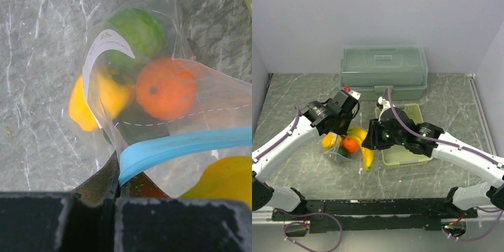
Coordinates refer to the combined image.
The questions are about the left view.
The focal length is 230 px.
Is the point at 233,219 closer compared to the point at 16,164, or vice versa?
the point at 233,219

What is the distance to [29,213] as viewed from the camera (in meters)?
0.033

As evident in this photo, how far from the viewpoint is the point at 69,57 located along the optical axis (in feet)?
1.107

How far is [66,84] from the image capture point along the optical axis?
35.0cm

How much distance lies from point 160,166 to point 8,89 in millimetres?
274

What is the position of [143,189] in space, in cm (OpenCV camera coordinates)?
(0.6, 2.3, 8.2)

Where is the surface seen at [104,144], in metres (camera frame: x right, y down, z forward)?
(-0.034, 0.030, 0.365)

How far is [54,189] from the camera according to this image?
1.342 ft

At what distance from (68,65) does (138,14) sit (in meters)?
0.125

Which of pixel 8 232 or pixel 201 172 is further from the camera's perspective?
pixel 201 172

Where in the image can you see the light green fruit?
[135, 34]

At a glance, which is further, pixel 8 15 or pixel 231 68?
pixel 8 15

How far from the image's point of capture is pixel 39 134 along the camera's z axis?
38.4 centimetres

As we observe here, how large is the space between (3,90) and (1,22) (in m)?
0.103

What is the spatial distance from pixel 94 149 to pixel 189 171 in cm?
15.5

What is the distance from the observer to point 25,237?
0.101ft

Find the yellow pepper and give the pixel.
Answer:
[112,97]

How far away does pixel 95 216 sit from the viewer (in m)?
0.045

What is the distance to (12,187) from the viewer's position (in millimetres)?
427

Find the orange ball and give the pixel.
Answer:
(166, 88)
